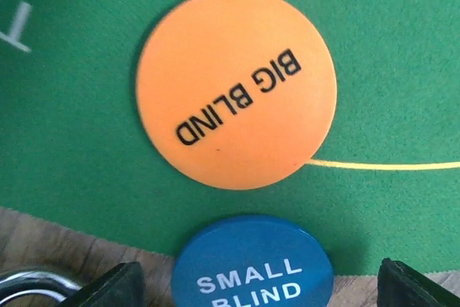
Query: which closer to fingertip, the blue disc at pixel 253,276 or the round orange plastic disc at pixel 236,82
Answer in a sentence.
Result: From the fingertips, the nearer of the blue disc at pixel 253,276 and the round orange plastic disc at pixel 236,82 is the blue disc.
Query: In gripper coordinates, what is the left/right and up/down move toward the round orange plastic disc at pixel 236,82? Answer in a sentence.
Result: Aligning the claw with the round orange plastic disc at pixel 236,82 in the gripper's own frame takes 6 mm left and 55 mm up.
